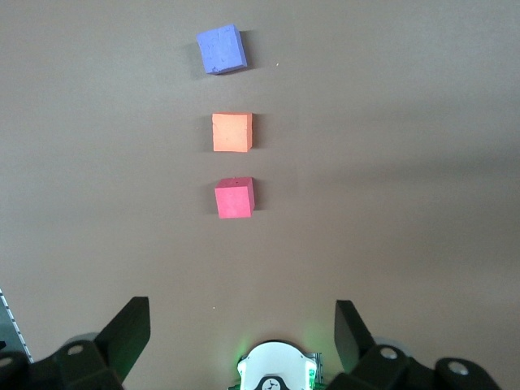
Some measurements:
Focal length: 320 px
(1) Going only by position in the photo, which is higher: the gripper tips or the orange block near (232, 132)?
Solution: the orange block near (232, 132)
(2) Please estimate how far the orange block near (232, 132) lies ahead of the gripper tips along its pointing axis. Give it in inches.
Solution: around 14.8 in
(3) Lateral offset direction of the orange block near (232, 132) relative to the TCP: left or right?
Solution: left
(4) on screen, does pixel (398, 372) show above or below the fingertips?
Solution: below
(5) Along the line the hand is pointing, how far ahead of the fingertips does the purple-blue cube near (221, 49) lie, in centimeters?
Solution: around 34.5 cm
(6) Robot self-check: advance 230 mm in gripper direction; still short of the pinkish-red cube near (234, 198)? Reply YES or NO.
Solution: YES
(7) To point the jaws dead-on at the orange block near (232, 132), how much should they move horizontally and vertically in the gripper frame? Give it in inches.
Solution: left by 1.6 in, up by 5.5 in
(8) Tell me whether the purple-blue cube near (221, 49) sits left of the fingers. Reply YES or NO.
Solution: YES
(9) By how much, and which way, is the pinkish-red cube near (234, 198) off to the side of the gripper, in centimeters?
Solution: left by 4.1 cm
